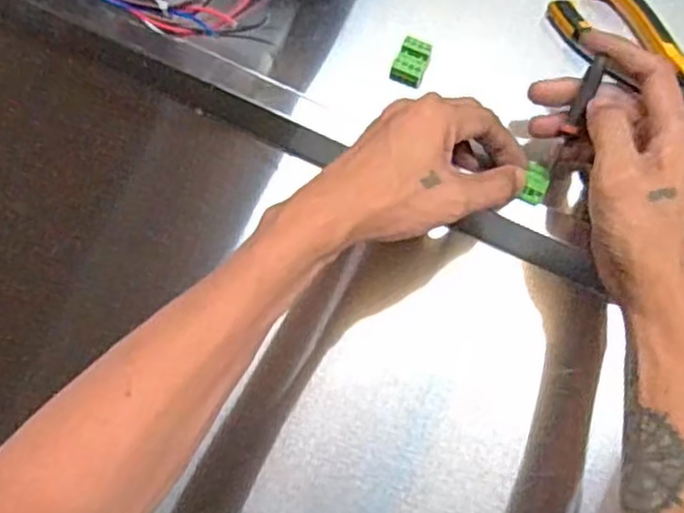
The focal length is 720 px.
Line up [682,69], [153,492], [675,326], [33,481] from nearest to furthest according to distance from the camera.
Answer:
[33,481]
[153,492]
[675,326]
[682,69]

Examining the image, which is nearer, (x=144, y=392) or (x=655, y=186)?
(x=144, y=392)

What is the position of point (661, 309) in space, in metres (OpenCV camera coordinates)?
(0.173, 0.029, 0.391)

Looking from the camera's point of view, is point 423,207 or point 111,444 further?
point 423,207

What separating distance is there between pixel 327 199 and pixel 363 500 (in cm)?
25.1

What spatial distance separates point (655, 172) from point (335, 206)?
0.574 ft

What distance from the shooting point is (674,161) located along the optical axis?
0.394 metres

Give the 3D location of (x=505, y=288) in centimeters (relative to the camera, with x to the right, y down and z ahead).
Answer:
(16.0, 3.2, 70.6)

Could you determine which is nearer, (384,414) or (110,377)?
(110,377)

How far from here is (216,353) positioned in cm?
35.3

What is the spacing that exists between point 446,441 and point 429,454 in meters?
0.015

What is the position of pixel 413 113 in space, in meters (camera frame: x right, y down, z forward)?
(0.040, -0.081, 0.408)

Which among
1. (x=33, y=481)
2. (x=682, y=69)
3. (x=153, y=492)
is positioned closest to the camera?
(x=33, y=481)

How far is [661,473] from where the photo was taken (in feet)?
1.223

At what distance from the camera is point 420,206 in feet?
1.303

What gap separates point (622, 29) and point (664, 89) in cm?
14.2

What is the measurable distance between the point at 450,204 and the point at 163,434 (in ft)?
0.636

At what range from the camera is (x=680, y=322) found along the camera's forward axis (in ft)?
1.269

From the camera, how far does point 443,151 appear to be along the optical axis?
0.411 metres

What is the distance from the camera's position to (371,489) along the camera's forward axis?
0.524 m

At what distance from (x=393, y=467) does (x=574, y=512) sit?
0.155 m

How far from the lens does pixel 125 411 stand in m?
0.322

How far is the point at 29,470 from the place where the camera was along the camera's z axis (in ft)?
1.006
